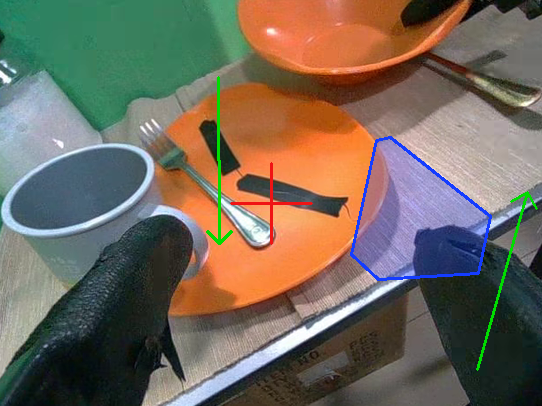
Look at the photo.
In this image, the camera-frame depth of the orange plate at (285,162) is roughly 29.1 cm.
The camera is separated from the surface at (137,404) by 7.1 cm.
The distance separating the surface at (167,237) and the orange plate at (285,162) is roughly 21.1 cm.
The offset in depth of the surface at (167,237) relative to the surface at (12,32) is -24.5 cm.
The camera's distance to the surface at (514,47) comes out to 31.7 cm.
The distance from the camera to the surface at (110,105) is 40.7 cm.
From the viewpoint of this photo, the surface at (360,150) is 27.1 cm away.
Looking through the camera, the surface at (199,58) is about 41.8 cm away.
